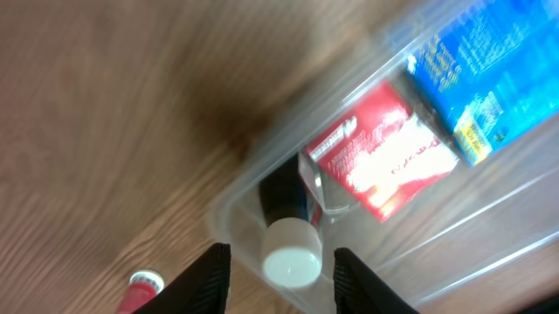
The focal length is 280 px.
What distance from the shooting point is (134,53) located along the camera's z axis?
0.660ft

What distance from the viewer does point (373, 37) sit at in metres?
0.195

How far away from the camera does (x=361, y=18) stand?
190 mm

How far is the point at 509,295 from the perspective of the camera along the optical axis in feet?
1.008

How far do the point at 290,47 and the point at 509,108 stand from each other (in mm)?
147

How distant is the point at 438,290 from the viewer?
30.5 cm

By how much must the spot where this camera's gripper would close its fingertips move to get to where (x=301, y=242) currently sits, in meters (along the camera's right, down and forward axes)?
(0.011, 0.005, 0.036)

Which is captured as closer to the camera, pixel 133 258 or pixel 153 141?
pixel 153 141

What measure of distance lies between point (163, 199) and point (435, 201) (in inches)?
9.66

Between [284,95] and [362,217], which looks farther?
[362,217]

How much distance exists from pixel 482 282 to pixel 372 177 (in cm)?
21.5

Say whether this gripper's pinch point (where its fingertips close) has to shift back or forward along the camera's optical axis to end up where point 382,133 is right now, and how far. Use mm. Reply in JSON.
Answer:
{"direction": "forward", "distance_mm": 95}

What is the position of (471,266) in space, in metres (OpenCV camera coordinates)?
(0.197, 0.112, 0.289)

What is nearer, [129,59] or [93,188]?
[129,59]

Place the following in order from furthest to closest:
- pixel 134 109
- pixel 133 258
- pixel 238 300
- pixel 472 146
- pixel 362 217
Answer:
pixel 238 300
pixel 133 258
pixel 362 217
pixel 134 109
pixel 472 146

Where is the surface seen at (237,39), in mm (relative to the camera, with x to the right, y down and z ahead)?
(-30, -82, 197)

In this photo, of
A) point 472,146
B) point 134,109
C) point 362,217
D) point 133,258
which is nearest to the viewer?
point 472,146

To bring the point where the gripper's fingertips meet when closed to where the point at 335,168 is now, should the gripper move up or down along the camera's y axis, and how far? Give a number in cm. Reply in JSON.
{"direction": "up", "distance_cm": 2.6}

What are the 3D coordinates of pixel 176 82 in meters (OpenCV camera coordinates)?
(-0.077, -0.056, 0.210)

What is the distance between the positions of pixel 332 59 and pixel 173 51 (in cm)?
11.3

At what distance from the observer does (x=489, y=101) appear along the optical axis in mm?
176

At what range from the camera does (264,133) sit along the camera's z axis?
0.745ft

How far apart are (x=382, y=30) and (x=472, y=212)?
187mm

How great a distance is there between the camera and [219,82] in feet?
0.688

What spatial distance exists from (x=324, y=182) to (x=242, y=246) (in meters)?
0.105

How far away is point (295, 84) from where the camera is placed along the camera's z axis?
21.0 centimetres

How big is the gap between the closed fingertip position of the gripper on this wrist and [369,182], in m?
0.127
